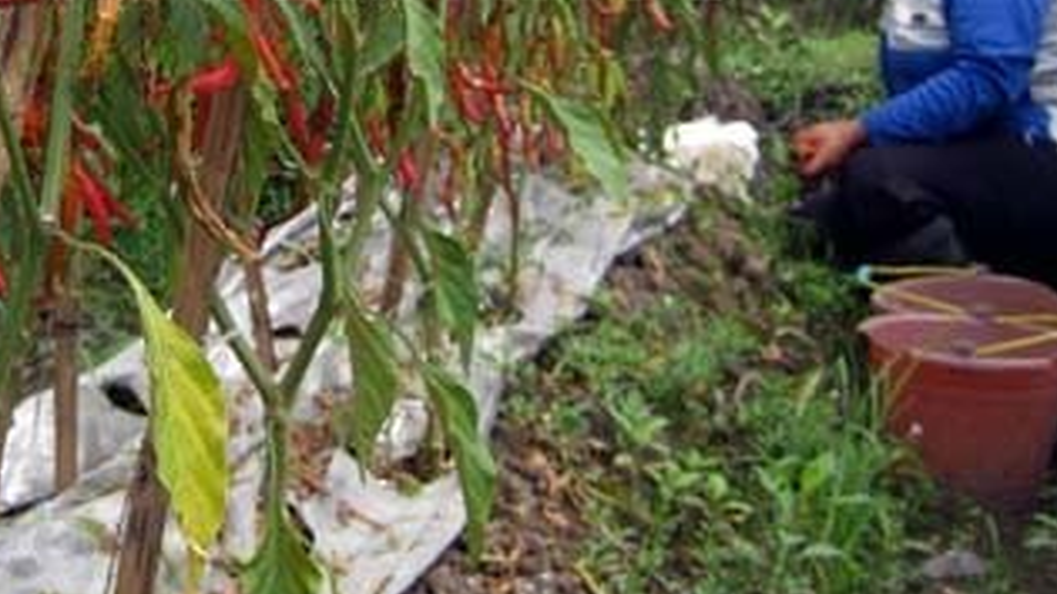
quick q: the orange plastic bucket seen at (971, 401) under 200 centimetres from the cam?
Nope
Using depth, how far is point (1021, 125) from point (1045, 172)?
15 centimetres
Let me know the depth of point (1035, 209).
511 centimetres
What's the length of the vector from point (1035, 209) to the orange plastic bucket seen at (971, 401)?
76 centimetres
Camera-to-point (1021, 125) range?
523 centimetres
